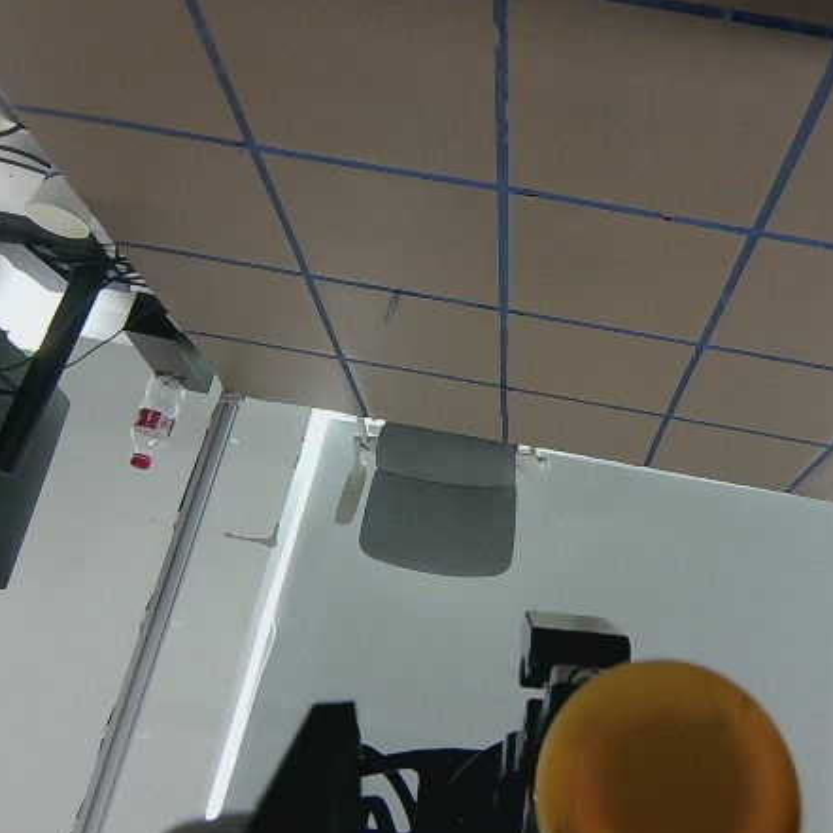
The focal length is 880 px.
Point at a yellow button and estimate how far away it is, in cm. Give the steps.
Location: (665, 764)
Endpoints: (539, 760), (790, 760)
Size in the image = 790 - 539 = 251 px
True size ~ 3.9 cm
Depth = focal length * true size / size in the image = 880 * 3.9 / 251 = 13.7 cm
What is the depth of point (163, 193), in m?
0.934
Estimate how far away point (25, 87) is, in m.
0.805
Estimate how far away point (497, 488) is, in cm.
228.3
